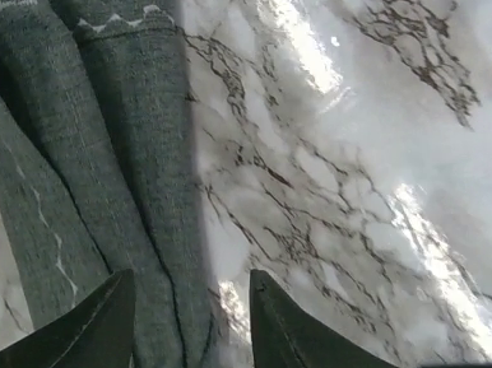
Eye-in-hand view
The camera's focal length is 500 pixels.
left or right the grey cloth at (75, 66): left
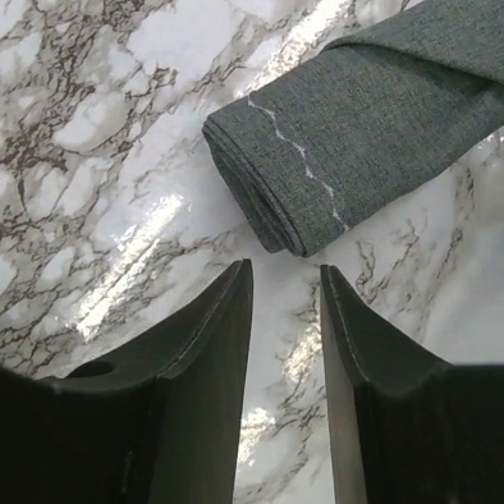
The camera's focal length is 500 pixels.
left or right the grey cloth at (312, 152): right
